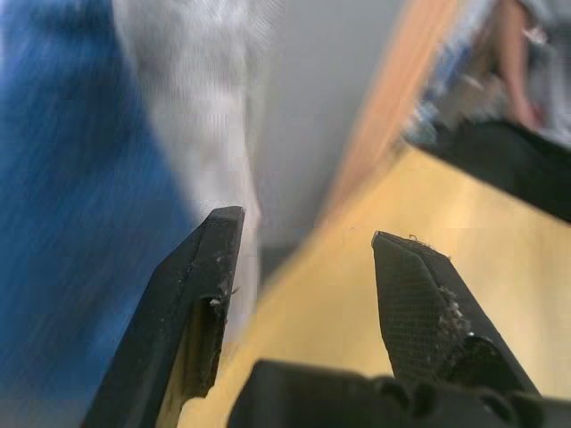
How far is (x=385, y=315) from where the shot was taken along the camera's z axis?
3.60 inches

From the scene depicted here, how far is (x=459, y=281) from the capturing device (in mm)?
75

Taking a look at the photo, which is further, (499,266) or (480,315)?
(499,266)

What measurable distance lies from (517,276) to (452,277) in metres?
0.354

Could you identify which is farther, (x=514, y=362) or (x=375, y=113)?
(x=375, y=113)

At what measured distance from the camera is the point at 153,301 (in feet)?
0.208

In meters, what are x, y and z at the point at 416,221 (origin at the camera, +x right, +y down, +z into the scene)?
(0.144, 0.009, 0.392)

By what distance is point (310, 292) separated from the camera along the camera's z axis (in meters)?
0.284

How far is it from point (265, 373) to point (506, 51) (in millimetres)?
1150

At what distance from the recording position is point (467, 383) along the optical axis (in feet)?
0.210

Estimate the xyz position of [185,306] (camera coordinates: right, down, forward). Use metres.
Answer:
(-0.018, 0.016, 0.062)

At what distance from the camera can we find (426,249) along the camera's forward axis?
0.283 feet

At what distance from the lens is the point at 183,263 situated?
7.1cm

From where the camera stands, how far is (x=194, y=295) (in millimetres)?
64

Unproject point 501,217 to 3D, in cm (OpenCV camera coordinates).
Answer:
(27.5, 0.5, 44.6)

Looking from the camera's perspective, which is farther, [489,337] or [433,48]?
[433,48]

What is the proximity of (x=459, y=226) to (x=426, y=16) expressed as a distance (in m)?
0.228

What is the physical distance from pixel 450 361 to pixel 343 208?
1.048 ft

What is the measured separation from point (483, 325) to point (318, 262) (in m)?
0.248

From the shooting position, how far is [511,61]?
93.4 centimetres

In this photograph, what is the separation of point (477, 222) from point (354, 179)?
0.156 metres
